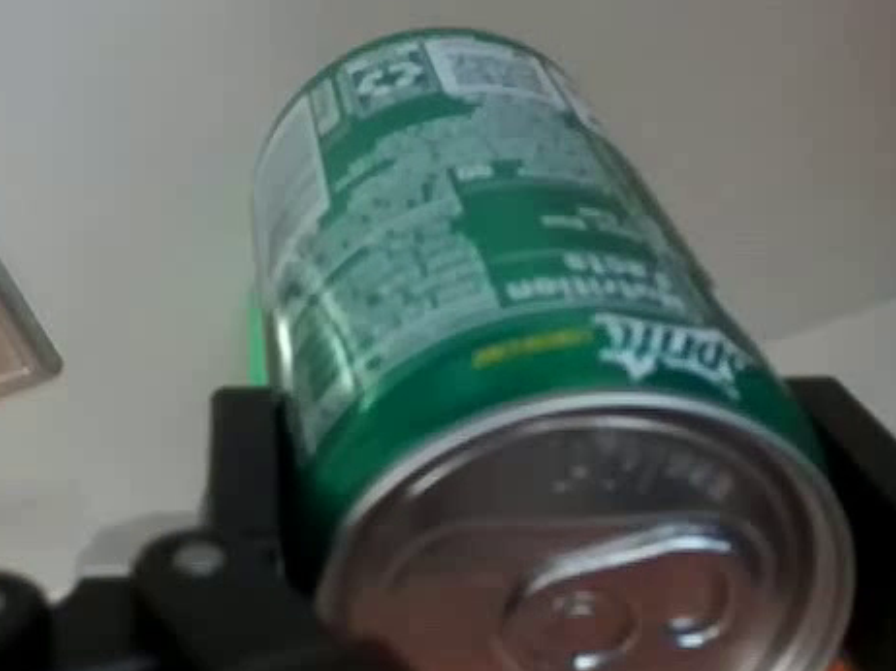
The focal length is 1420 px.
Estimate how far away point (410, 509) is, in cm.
13.8
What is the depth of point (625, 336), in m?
0.139
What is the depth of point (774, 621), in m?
0.147
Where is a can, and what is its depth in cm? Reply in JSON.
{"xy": [576, 524], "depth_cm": 14.0}
